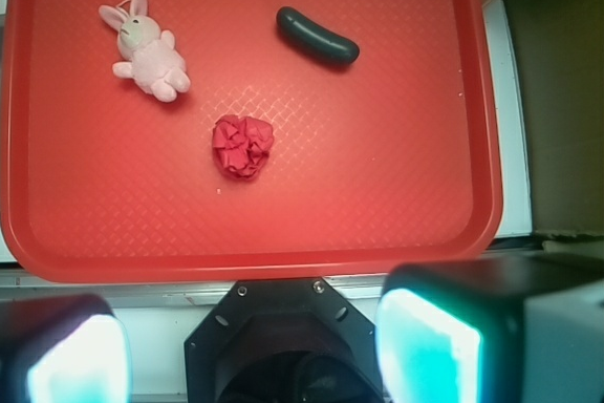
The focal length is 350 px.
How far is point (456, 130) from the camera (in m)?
0.288
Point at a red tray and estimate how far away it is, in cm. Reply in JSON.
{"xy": [252, 251], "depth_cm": 27.8}
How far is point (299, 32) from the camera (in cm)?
27.1
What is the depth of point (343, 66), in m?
0.288
